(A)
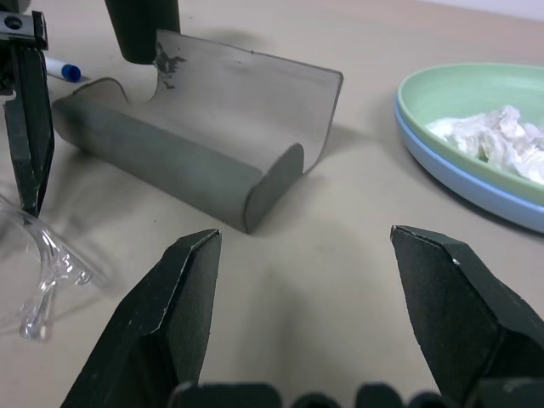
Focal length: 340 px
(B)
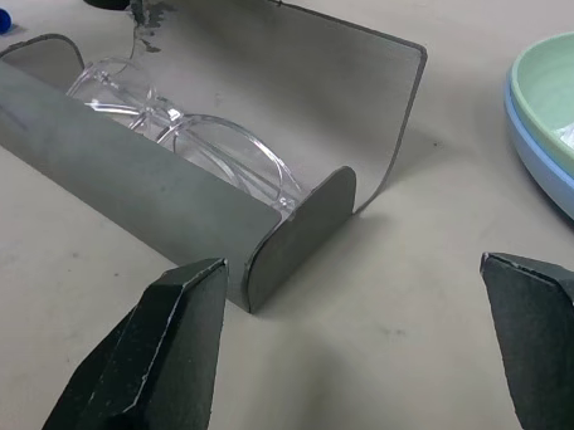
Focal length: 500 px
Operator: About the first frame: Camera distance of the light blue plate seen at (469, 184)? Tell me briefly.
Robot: Around 16.5 cm.
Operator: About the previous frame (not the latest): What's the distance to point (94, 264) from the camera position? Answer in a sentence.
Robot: That's 15.3 cm.
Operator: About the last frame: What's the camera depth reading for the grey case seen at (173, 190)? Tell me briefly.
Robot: About 15.0 cm from the camera.
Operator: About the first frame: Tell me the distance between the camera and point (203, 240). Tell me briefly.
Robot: About 8.7 cm from the camera.
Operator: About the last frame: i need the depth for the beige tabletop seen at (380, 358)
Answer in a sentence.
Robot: The camera is 14.0 cm from the beige tabletop seen at (380, 358).
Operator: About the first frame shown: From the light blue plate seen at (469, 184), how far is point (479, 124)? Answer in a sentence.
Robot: I get 5.8 cm.
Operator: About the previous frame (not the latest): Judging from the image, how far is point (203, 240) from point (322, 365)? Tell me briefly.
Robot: Looks like 7.1 cm.
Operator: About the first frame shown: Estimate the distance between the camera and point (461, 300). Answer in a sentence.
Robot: It's 6.8 cm away.
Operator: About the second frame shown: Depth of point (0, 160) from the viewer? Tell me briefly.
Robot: Around 19.8 cm.
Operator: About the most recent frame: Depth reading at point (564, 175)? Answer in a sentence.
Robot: It's roughly 16.3 cm from the lens.
